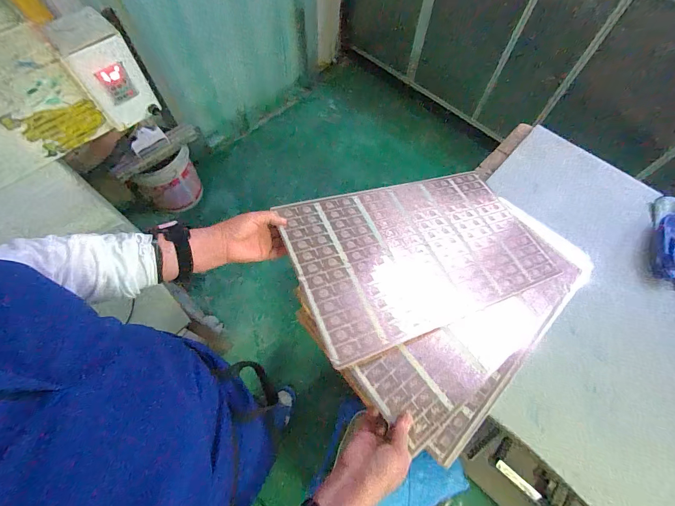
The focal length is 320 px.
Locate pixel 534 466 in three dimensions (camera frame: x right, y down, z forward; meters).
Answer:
(0.698, 0.755, 1.119)

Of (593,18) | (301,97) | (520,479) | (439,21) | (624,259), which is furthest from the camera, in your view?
(301,97)

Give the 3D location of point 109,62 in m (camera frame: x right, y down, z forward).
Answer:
(-0.526, -0.440, 0.730)

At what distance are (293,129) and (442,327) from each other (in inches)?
69.17

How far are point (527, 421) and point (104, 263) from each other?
0.715m

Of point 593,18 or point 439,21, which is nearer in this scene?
point 593,18

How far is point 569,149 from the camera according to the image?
846 millimetres

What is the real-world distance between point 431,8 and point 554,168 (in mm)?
1358

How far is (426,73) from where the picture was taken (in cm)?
178.7

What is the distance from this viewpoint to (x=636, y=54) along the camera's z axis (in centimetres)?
124.6

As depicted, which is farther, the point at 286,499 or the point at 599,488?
the point at 599,488

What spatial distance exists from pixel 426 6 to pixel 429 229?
1.637 metres

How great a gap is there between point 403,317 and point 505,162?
1.883 feet

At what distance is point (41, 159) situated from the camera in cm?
76.7

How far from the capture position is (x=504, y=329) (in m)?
0.575

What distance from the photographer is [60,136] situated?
769 mm

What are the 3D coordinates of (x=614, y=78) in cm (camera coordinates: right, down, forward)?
(117.4, -74.2, 134.0)

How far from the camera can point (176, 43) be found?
144.5 centimetres

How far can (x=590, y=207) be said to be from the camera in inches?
29.94

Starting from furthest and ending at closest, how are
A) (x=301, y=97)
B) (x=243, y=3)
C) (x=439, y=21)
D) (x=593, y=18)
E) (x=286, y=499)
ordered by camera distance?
(x=301, y=97)
(x=439, y=21)
(x=243, y=3)
(x=593, y=18)
(x=286, y=499)

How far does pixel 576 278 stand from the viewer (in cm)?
66.1

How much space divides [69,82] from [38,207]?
0.324 meters

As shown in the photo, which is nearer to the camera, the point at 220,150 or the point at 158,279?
the point at 158,279
